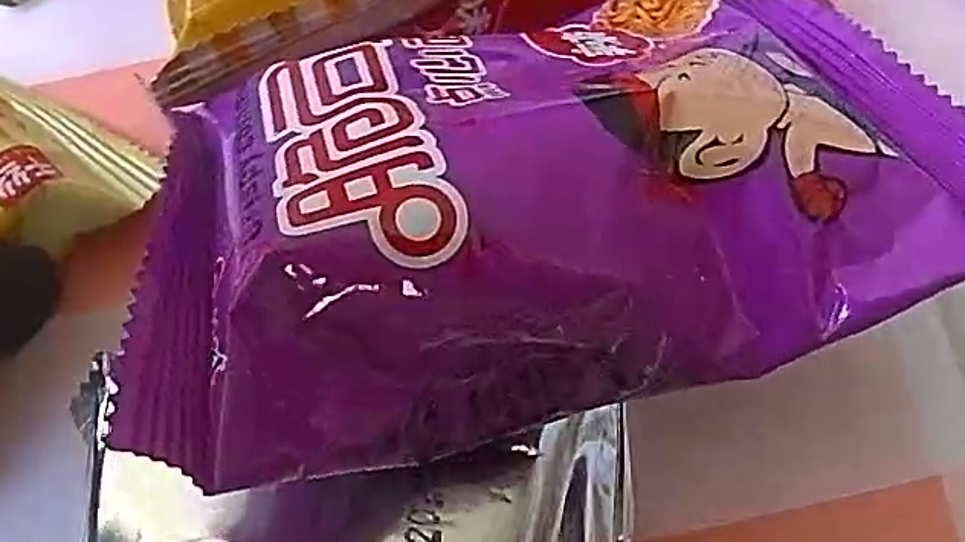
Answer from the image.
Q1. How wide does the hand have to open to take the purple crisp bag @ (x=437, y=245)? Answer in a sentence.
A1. It measures about 4.1 cm.

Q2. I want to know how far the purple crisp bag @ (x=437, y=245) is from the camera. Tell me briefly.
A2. Approximately 10.7 cm.

